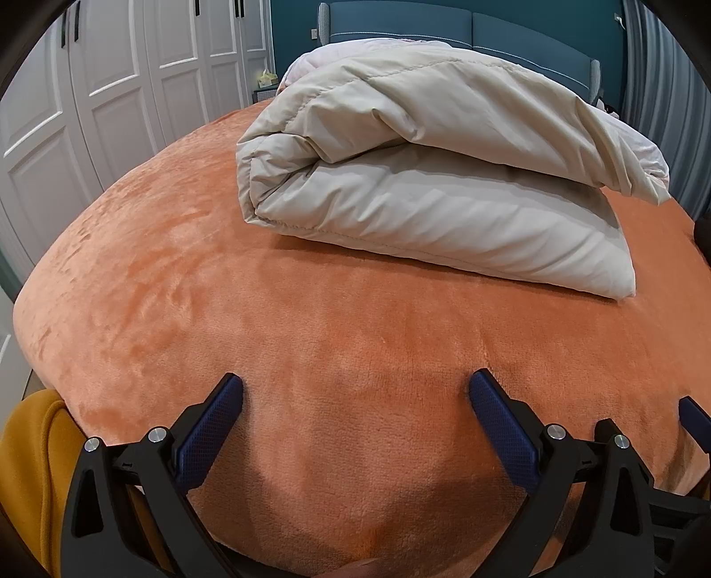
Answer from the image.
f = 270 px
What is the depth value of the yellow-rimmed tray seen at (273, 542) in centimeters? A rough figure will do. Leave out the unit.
Not found
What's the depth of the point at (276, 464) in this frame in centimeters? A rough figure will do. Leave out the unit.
9
